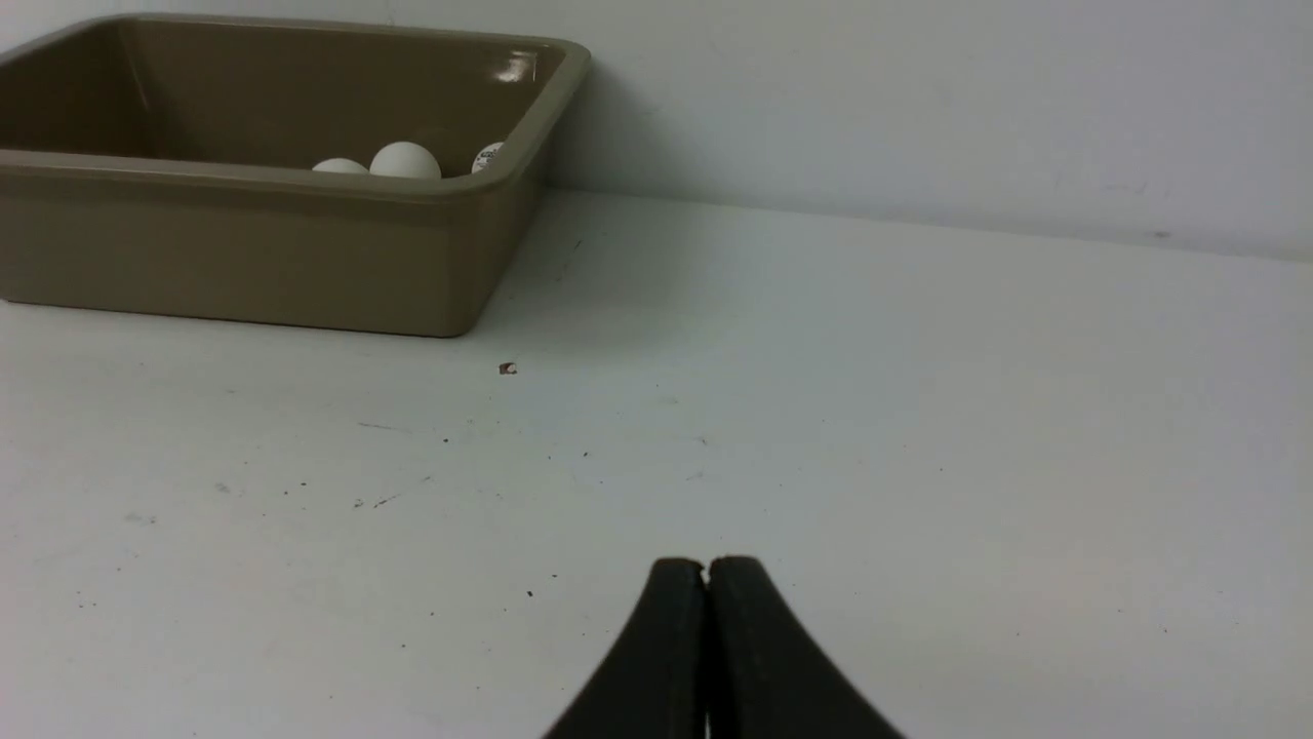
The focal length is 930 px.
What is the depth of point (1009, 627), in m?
0.32
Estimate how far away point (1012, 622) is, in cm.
31.7
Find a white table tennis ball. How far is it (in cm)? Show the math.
Location: (403, 160)
Edges: (373, 157), (436, 161)
Span in the image = √((436 − 373)² + (161 − 157)²) = 63 px
Real span ≈ 3.4 cm
Depth = focal length × real span ÷ span in the image = 930 × 3.4 ÷ 63 = 50.2 cm
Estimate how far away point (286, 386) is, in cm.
41.7
